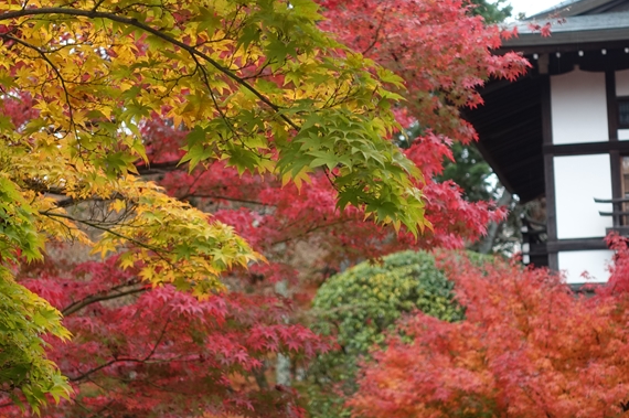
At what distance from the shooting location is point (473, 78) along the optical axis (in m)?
8.45

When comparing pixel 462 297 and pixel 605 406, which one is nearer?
pixel 605 406

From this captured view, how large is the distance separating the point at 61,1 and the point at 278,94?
1215 millimetres

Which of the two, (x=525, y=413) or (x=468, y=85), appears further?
(x=525, y=413)

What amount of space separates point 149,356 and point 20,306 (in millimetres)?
3140

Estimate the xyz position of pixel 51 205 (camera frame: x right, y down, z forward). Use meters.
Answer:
(-1.82, -0.02, 6.24)

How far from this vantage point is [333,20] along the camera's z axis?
807cm

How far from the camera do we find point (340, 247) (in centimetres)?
897

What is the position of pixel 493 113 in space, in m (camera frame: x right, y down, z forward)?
(3.12, -1.67, 15.71)

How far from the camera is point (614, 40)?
42.2 ft

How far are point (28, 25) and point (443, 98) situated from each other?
5.46m

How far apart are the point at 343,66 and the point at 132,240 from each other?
2433 millimetres

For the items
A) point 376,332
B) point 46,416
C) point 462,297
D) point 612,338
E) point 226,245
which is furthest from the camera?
point 376,332

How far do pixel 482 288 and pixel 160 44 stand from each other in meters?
7.86

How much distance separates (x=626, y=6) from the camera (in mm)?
14307

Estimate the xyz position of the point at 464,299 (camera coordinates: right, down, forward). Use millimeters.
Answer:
(1951, 1180, 11797)

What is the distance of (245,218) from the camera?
8.64m

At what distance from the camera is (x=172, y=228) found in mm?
6079

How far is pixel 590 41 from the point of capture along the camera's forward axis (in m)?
12.9

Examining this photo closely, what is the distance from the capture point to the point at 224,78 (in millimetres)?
4734

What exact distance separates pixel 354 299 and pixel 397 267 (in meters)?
1.23

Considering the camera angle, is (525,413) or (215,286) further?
(525,413)

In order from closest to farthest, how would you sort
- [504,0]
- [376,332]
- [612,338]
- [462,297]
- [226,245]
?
[226,245] → [612,338] → [462,297] → [376,332] → [504,0]
